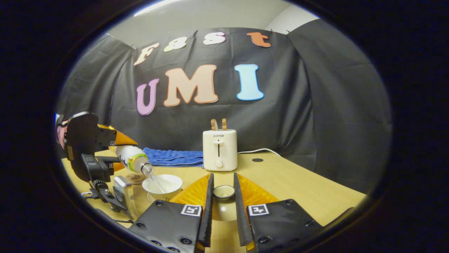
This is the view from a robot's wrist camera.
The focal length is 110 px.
Would the toaster go between two walls 80 millimetres apart? Yes or no? Answer: no
what is distance of the blue towel to the camera
No need to be exact. Don't use digits. Answer: five hundred sixteen millimetres
distance camera the toaster
No need to be exact. Don't use digits. Answer: four hundred nineteen millimetres
Find the depth of the wooden table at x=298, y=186. No need to be exact. Don't use digits. Answer: two hundred forty-six millimetres
What is the distance between the blue towel at x=173, y=157 and the toaster at x=220, y=150, measured point to point? No need to be exact. Don't use digits. Answer: two hundred seventy-one millimetres
